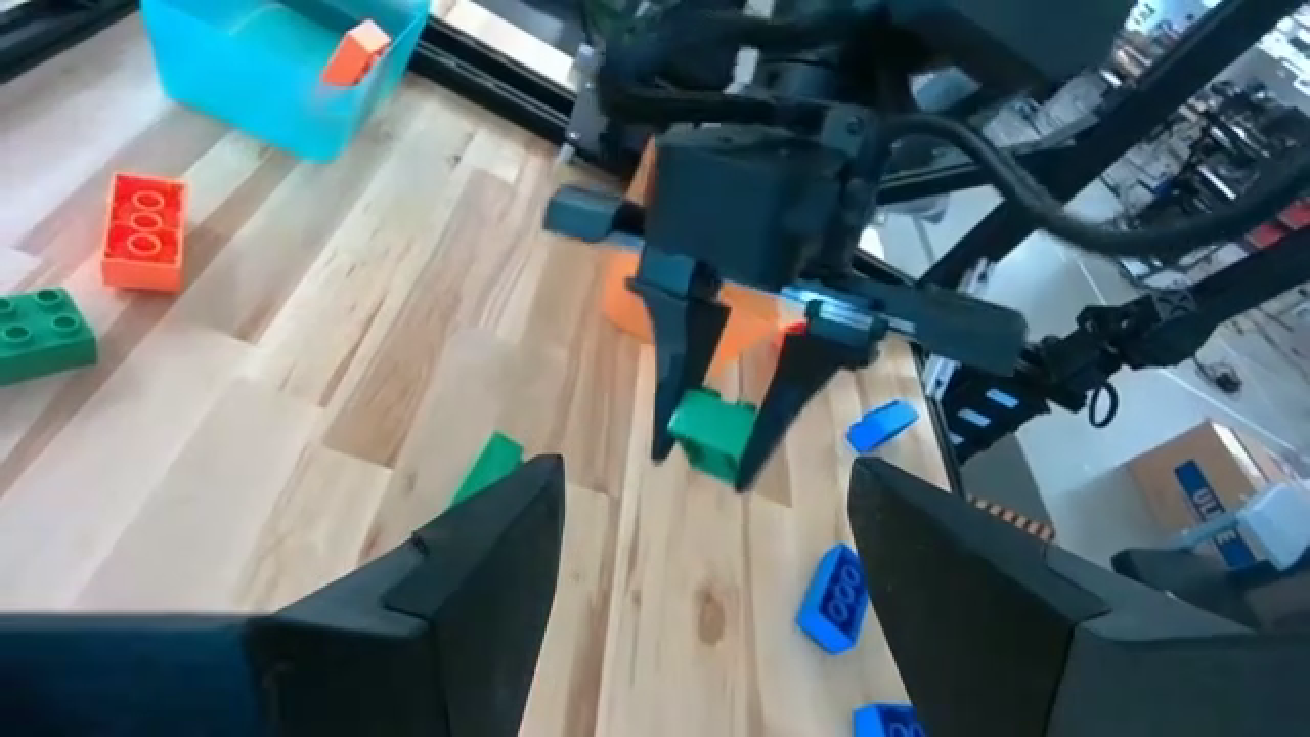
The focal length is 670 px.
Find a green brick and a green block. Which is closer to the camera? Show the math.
Green brick: pixel (498, 451), depth ≈ 35.3 cm
Green block: pixel (48, 338), depth ≈ 29.1 cm
Compare the depths: 29.1 < 35.3
Closer to the camera: green block
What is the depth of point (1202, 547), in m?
1.34
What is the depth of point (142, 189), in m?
0.36
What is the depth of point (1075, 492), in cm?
263.4
